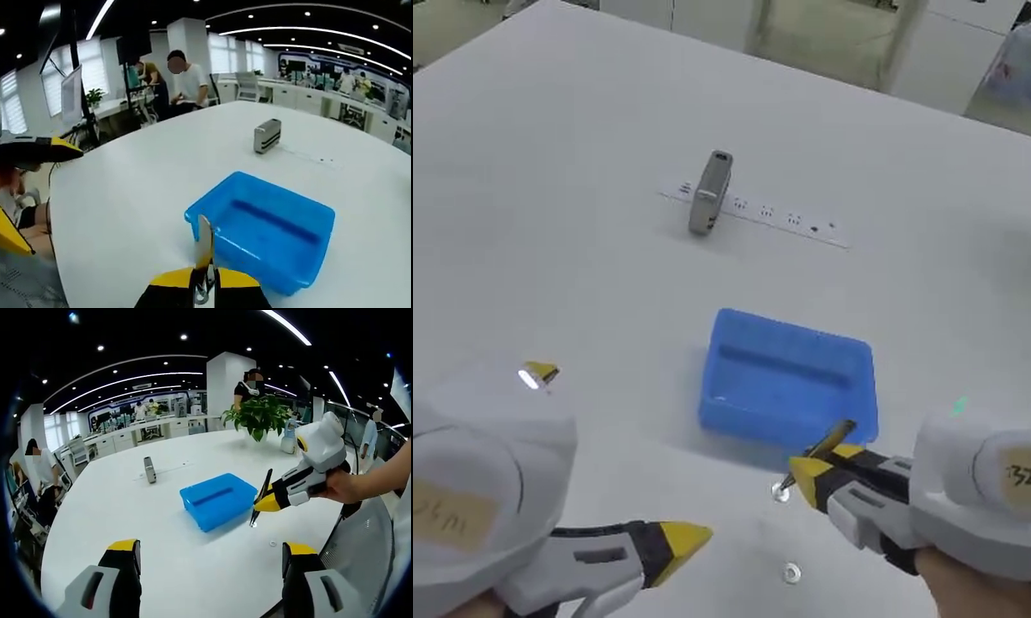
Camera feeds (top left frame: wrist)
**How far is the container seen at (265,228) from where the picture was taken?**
23.3 cm

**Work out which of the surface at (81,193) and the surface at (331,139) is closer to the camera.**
the surface at (81,193)

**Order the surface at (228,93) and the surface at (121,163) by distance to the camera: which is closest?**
the surface at (121,163)

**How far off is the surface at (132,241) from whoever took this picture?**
23.0 cm

